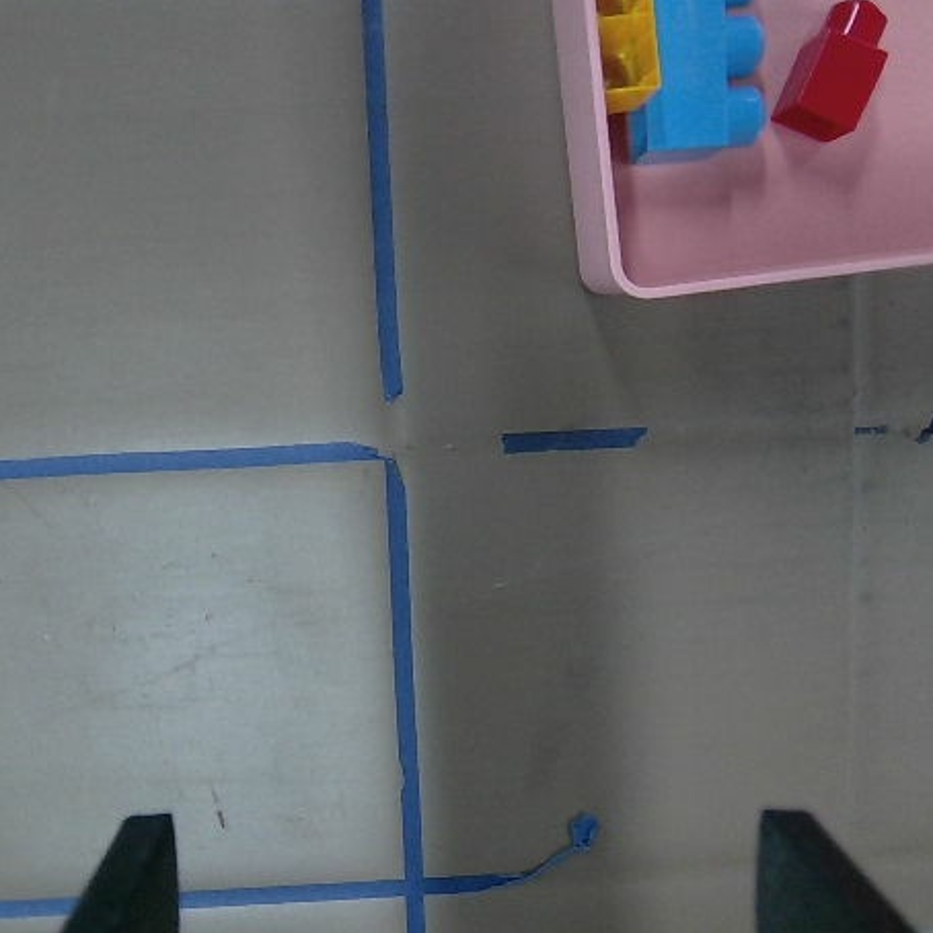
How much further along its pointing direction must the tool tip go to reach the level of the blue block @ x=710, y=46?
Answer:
Around 0.300 m
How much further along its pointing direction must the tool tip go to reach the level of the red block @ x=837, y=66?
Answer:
Around 0.305 m
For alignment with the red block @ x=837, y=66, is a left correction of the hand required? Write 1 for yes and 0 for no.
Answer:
0
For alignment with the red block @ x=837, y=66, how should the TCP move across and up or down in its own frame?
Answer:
Right: 0.187 m / up: 0.215 m
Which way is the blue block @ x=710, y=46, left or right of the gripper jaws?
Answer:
Right
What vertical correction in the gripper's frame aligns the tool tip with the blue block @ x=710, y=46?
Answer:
Up: 0.222 m
